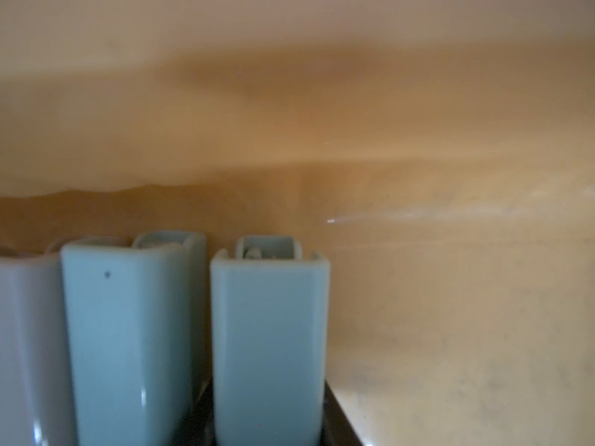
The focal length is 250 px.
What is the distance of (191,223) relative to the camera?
0.311ft

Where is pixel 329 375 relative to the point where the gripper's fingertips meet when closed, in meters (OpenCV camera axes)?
(0.023, 0.007, 0.009)

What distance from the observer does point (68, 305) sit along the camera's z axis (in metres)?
0.059

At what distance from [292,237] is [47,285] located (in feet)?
0.237

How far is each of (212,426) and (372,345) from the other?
66 millimetres

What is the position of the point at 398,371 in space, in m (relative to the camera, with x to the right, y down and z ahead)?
(0.040, 0.056, 0.105)

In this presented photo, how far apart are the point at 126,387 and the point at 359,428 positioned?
3.68 inches

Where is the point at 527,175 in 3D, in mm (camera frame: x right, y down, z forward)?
(79, -15, 96)

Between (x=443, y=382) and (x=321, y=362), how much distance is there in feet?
0.240

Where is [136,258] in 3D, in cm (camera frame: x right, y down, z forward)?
(-4.3, 0.9, 6.2)

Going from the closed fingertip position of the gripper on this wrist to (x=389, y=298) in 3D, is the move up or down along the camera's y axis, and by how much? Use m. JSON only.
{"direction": "up", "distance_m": 0.024}

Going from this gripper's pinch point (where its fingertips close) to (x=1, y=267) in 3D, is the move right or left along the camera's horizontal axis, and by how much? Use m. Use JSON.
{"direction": "left", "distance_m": 0.064}

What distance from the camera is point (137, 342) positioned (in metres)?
0.061

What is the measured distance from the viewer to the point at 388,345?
0.340 ft

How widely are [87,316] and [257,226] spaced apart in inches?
2.29

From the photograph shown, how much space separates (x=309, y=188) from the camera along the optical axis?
96mm

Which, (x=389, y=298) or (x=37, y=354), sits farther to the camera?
(x=389, y=298)

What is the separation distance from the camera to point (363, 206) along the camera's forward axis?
9.7 cm

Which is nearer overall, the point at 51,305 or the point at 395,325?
the point at 51,305

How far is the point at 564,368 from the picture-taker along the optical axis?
108 mm

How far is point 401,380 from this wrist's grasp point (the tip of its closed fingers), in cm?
5.4

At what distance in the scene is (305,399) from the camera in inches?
2.43

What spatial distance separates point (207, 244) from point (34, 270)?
5.0 cm

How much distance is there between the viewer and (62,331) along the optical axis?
61mm
